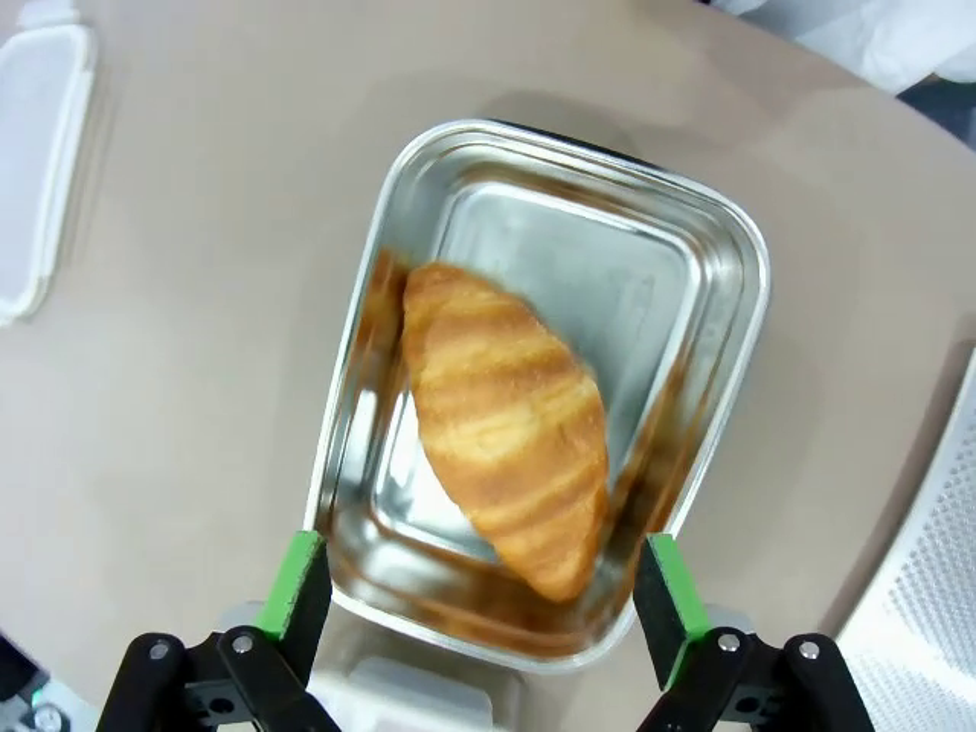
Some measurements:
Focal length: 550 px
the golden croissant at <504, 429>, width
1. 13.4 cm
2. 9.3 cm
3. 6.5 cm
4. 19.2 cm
3
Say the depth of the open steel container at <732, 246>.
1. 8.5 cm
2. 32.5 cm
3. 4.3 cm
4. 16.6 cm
4
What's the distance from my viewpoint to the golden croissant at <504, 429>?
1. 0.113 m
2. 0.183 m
2
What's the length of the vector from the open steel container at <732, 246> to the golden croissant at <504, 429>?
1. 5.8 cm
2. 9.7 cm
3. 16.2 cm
2
